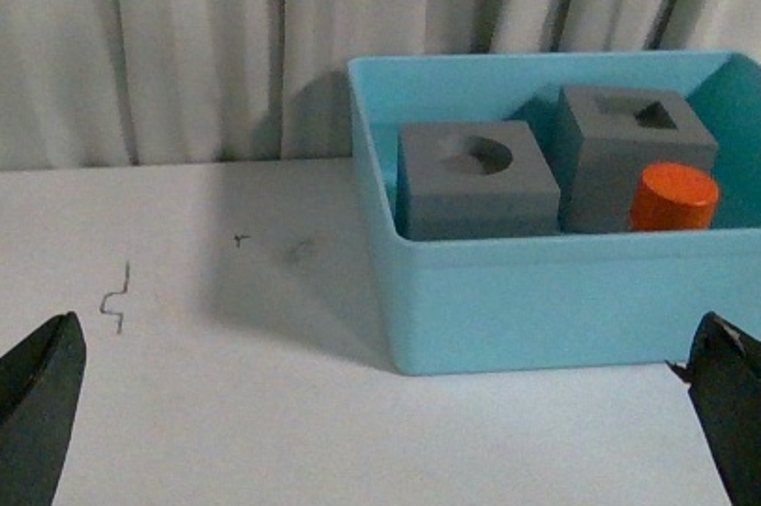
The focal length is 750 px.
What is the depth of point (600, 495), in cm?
36.9
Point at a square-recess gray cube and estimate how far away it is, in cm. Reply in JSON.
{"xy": [477, 180], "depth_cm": 45.1}
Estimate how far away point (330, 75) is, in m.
0.593
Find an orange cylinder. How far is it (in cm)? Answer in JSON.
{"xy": [675, 195], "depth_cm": 43.9}
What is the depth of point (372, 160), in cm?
45.9
